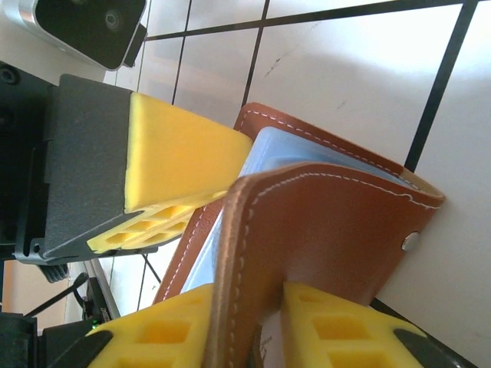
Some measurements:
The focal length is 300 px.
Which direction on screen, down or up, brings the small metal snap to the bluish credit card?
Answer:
up
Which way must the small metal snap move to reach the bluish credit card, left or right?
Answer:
left
